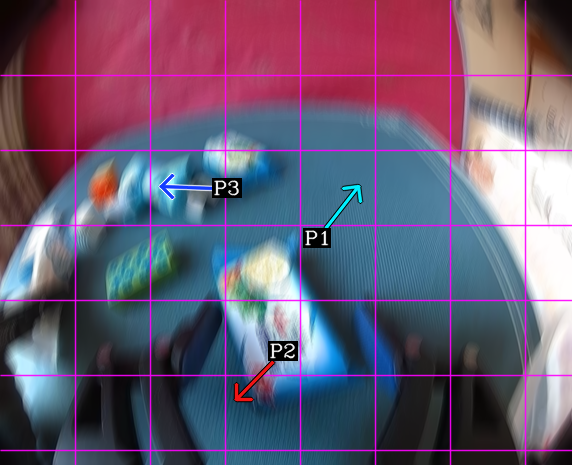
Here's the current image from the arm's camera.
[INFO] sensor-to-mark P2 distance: 9.3 cm
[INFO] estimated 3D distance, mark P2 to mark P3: 17.3 cm
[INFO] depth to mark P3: 16.8 cm
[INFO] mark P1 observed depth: 19.8 cm
